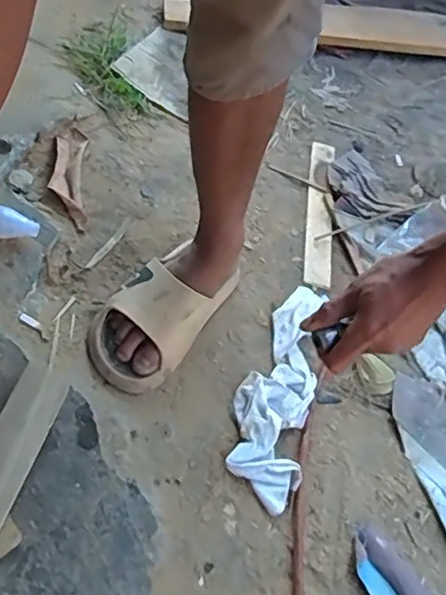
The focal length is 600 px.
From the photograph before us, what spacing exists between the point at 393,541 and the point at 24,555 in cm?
39.1

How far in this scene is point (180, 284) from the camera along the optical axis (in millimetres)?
719

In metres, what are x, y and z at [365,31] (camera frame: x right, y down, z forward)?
(0.300, -0.570, 1.228)

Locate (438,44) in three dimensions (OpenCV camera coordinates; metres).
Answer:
(0.457, -0.547, 1.252)

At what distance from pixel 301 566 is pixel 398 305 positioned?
0.302 meters

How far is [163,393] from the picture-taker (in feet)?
2.346

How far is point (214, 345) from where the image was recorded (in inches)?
30.34

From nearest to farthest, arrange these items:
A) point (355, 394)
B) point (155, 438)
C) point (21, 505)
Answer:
point (21, 505), point (155, 438), point (355, 394)

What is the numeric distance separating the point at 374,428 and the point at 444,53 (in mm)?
883

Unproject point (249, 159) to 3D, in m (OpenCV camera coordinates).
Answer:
(0.027, -0.152, 0.633)

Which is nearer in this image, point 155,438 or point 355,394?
point 155,438

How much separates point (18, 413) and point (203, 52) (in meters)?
0.388

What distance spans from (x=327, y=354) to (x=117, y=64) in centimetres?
68.8

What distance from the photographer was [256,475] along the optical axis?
0.693m

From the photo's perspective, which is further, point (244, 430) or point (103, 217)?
point (103, 217)

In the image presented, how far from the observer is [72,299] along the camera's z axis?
0.748 metres

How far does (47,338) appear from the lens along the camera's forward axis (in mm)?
692

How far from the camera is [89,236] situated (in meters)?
0.806

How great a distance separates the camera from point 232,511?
66.9cm

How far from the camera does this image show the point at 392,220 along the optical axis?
3.152 ft

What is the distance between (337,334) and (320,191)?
1.556ft

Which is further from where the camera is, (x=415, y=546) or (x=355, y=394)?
(x=355, y=394)

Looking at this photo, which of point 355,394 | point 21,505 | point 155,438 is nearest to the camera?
point 21,505
